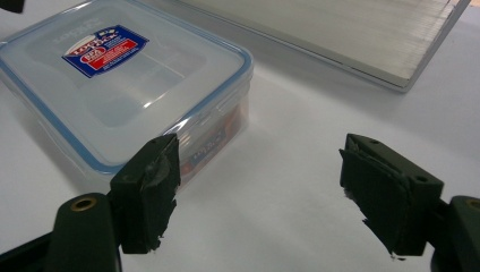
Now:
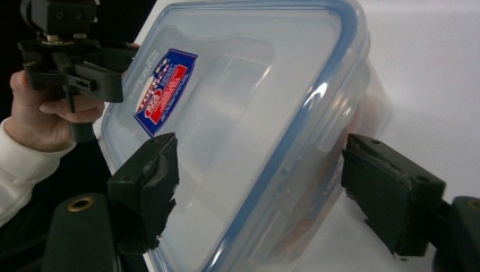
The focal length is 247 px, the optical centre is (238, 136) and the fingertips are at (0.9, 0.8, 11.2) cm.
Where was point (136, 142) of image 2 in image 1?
[63, 77]
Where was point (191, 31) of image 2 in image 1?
[144, 23]
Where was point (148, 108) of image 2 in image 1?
[86, 56]
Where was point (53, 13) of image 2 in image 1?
out of view
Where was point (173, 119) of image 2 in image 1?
[118, 71]
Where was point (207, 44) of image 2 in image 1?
[159, 37]
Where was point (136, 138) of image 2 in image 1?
[63, 74]
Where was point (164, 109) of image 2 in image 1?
[108, 62]
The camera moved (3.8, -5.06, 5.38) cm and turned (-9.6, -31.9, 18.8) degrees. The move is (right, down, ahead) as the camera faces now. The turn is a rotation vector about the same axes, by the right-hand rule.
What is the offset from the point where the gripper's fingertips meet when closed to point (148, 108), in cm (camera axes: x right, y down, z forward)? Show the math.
Same point in image 1: (86, 56)
Lens distortion: small
Without the rotation = (86, 56) rotated by (9.6, 31.9, -18.8) degrees = (213, 53)
Shift in x = 213 - 148 = 65 px
Pixels from centre = 213 - 238 = -25 px
Depth = (focal length * move right - pixels from centre * move ahead) / shift = (247 * 3.8 - (-25) * 5.38) / 65 = (938.6 - (-134.5)) / 65 = 1073.1 / 65 = 16.5 cm
Right of the camera = (x - centre x) * depth / focal length = (148 - 238) * 16.5 / 247 = -6.0 cm
Down from the camera = (y - centre y) * depth / focal length = (108 - 136) * 16.5 / 247 = -1.9 cm
From the fingertips = (right, down, depth) - fingertips = (-6.0, -1.9, 16.5) - (0.9, 0.8, 11.2) = (-6.9, -2.7, 5.3) cm
Is that point where the fingertips would close? no
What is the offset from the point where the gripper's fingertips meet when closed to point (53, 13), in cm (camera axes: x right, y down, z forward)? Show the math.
Same point in image 1: out of view, so can't triangulate
Depth by eye: about 22.0 cm
Right of the camera: about -16.7 cm
Down from the camera: about -11.2 cm
From the fingertips = (right, down, depth) - fingertips = (-16.7, -11.2, 22.0) - (0.9, 0.8, 11.2) = (-17.6, -12.0, 10.8) cm
Is that point where the fingertips would close? no
